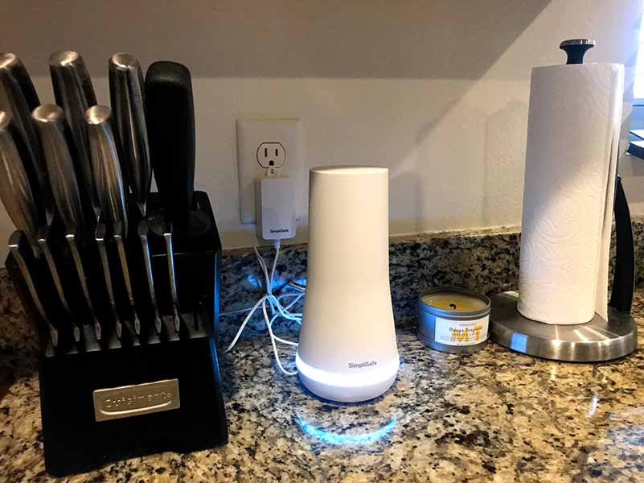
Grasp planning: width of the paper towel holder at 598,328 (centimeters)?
It's about 15.0 cm across.

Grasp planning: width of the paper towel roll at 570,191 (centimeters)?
It's about 9.2 cm across.

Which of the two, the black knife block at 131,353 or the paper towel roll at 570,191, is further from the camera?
It's the paper towel roll.

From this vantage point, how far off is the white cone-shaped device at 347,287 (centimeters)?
Close to 76.9 cm.

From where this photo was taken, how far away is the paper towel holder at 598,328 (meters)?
0.889 m from the camera.

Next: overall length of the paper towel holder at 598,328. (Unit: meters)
It's 0.342 m long.

